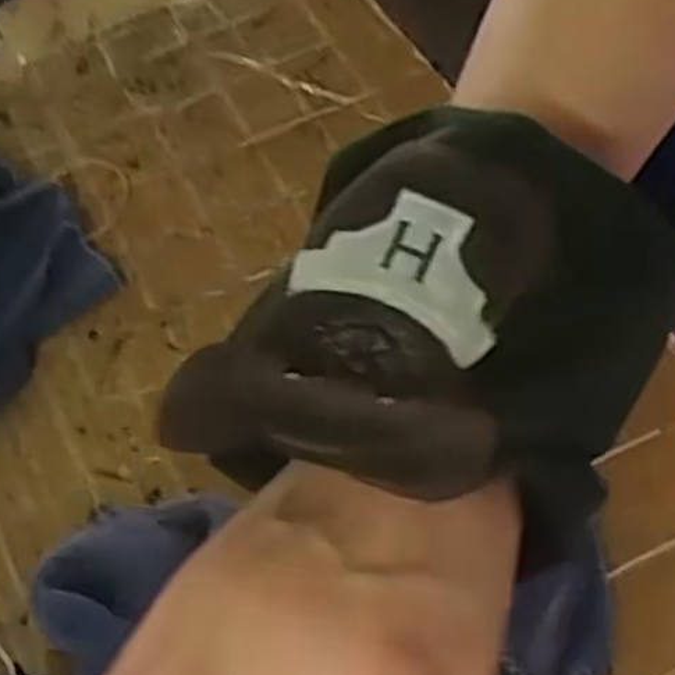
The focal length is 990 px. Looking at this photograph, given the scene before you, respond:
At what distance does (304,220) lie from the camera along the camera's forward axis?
0.459m

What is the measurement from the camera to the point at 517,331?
242mm

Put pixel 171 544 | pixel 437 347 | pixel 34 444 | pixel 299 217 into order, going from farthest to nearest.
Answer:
1. pixel 299 217
2. pixel 34 444
3. pixel 171 544
4. pixel 437 347

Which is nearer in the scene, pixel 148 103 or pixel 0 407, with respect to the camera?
pixel 0 407

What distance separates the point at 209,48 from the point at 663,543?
1.079 feet

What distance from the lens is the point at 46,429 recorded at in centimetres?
40.8

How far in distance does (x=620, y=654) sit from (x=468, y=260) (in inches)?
6.72

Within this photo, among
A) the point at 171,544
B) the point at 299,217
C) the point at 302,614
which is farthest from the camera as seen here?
the point at 299,217

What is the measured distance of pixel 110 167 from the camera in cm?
47.5

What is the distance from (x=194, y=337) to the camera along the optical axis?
16.67 inches

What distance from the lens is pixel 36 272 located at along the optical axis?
1.428 ft

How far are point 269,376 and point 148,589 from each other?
0.087 meters

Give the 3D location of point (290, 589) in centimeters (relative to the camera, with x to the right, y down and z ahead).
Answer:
(-1.0, 5.4, 21.0)

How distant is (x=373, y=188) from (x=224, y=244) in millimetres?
199

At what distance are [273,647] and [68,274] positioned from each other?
0.270 m

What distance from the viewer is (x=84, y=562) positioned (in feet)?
0.935

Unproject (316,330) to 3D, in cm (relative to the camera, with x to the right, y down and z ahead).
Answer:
(-0.5, -0.1, 24.0)

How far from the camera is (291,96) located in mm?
494

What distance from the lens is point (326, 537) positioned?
0.219m

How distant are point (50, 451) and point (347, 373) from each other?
209mm

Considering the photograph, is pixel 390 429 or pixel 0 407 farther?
pixel 0 407

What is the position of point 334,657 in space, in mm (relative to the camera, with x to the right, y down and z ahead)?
(-1, 66, 199)
